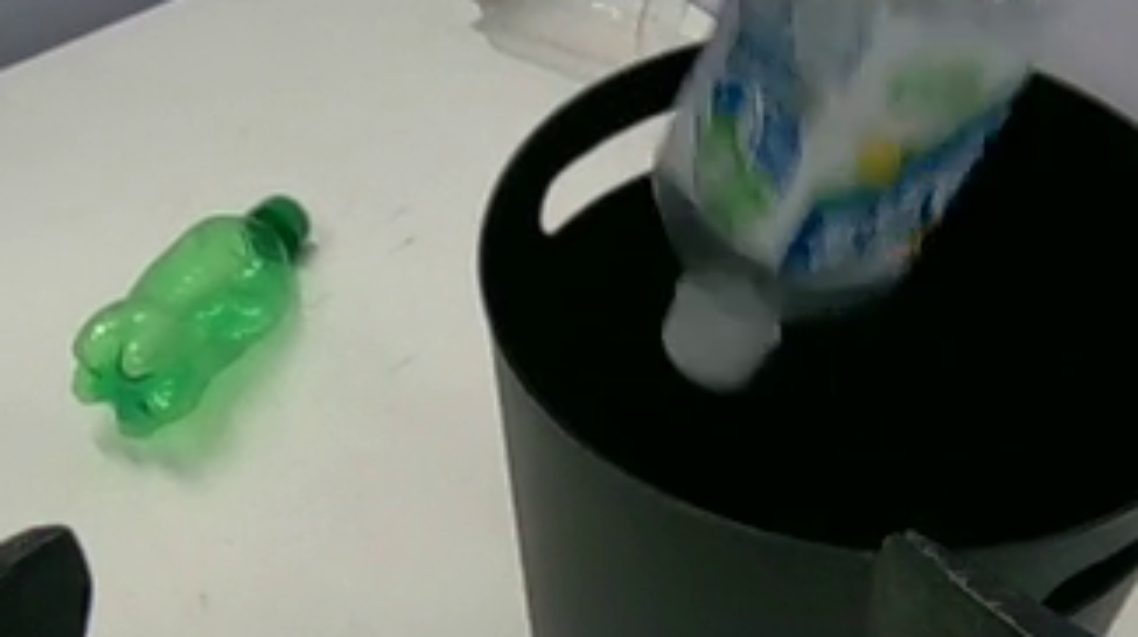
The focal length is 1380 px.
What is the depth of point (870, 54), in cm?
31.5
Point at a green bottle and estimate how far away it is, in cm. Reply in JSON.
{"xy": [218, 292], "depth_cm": 66.1}
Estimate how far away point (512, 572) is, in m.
0.59
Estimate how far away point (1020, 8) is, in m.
0.30
